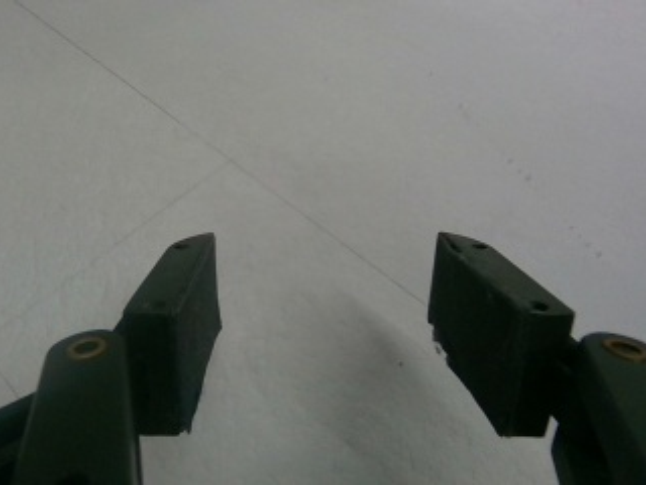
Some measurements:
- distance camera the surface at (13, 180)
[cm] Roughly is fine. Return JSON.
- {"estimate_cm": 14}
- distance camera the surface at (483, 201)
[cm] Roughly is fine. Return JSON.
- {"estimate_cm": 16}
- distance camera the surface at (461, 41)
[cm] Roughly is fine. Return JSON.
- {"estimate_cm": 21}
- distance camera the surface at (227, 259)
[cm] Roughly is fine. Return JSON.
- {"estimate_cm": 13}
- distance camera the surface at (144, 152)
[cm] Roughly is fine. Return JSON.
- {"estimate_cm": 15}
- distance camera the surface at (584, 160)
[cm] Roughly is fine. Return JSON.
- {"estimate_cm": 18}
